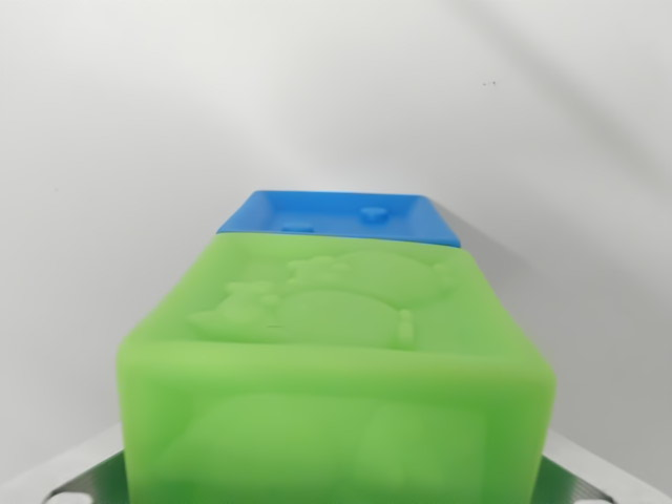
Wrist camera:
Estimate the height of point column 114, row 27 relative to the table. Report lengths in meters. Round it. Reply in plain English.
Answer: It's 0.00 m up.
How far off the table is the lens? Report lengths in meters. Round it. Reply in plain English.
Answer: The camera is at 0.16 m.
